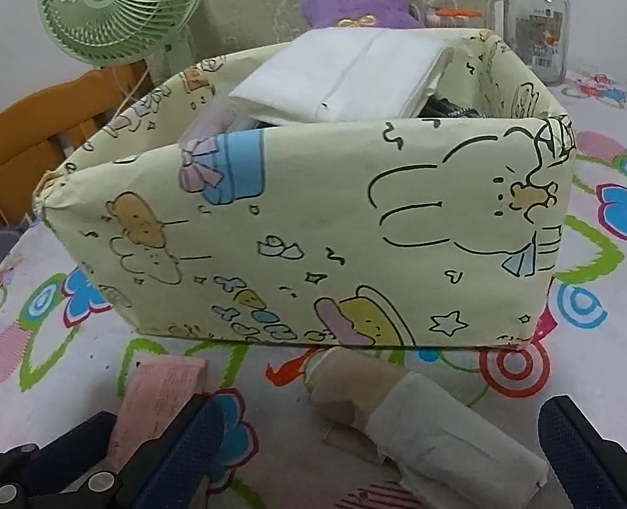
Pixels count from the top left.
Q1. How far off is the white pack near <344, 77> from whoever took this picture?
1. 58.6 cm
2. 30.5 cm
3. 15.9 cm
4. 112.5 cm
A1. 3

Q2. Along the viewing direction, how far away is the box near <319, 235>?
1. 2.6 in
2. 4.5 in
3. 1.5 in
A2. 2

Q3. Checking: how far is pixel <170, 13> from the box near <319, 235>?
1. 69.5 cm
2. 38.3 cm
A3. 2

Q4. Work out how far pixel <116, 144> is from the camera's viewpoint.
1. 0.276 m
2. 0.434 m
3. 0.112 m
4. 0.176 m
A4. 4

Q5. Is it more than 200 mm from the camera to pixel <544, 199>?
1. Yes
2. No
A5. 2

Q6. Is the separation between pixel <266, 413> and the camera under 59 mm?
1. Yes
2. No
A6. 2

